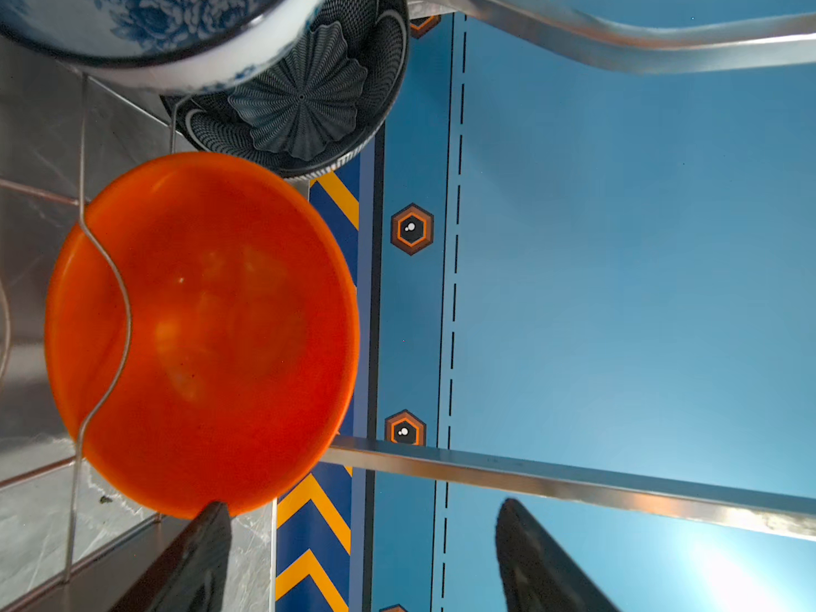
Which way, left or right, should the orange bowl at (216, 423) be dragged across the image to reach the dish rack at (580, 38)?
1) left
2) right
2
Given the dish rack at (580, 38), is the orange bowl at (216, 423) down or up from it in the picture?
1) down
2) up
1
